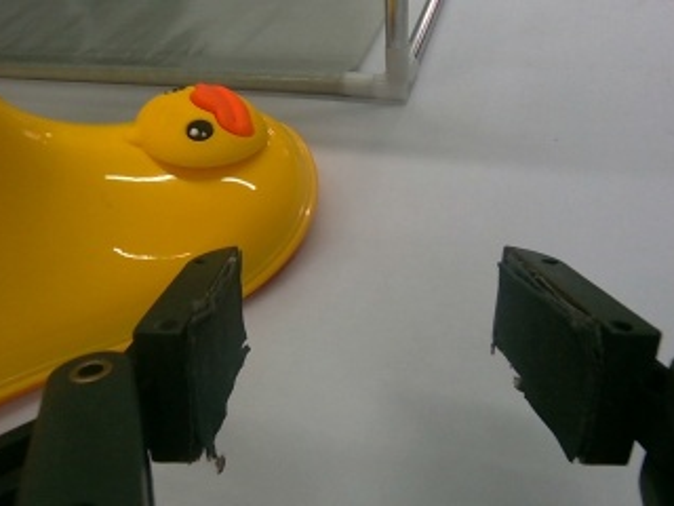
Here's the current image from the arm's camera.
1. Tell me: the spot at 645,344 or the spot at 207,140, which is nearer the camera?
The spot at 645,344 is nearer the lens.
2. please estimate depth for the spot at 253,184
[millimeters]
That's 162 mm.
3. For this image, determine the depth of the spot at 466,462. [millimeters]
Roughly 129 mm from the viewpoint.
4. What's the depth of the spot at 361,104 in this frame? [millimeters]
Roughly 238 mm.
